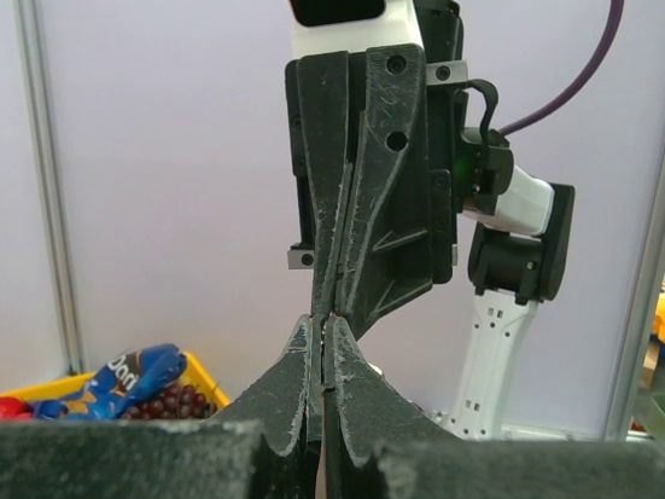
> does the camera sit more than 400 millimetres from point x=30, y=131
Yep.
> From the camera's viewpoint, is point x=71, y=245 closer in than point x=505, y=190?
Nope.
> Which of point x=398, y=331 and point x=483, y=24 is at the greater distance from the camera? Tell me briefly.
Of point x=398, y=331 and point x=483, y=24, the more remote from the camera is point x=398, y=331.
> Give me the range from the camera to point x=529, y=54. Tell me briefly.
Point x=529, y=54 lies at roughly 740 millimetres from the camera.
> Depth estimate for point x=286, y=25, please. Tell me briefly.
Point x=286, y=25 appears at a camera distance of 802 millimetres.
